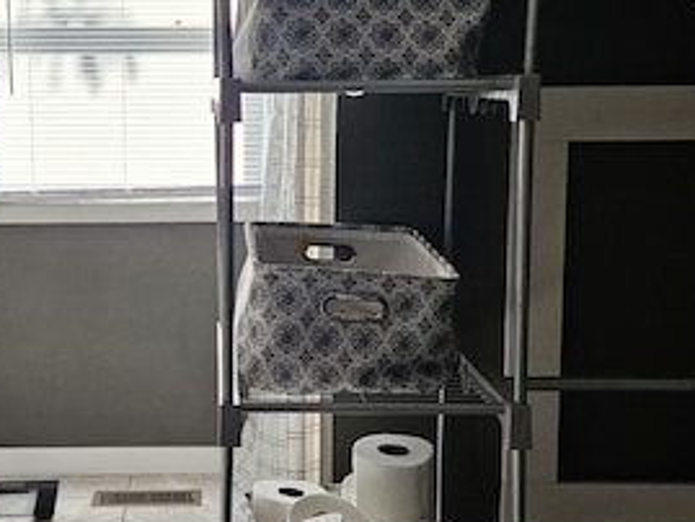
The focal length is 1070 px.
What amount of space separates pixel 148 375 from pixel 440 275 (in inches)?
95.6

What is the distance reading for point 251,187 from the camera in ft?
12.4

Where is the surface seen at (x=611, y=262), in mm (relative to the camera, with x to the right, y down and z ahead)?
(426, 1, 1861)

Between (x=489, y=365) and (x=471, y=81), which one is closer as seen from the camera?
(x=471, y=81)

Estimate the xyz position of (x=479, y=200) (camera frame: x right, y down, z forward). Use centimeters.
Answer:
(22, -10, 188)

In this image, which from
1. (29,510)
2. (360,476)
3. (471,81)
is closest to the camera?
(471,81)

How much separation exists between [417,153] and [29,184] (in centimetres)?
215

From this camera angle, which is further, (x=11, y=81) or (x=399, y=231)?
(x=11, y=81)

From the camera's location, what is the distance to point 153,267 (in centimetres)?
374

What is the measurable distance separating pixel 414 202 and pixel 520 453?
58 cm

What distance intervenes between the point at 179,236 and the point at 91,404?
690 mm

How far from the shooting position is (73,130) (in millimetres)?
3647

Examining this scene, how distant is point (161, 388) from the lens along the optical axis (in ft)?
12.5

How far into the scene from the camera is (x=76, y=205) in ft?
12.0

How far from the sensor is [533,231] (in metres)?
1.81

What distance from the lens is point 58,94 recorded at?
11.9 feet

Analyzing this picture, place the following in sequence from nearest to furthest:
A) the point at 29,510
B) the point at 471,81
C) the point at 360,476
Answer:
the point at 471,81, the point at 360,476, the point at 29,510

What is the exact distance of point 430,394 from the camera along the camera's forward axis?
155 cm

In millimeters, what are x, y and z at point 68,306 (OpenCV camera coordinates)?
(-989, 163, 3725)

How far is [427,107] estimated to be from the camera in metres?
1.88

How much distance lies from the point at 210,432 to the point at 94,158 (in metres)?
1.07

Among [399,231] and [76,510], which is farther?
[76,510]

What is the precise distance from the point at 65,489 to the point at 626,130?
2563 millimetres
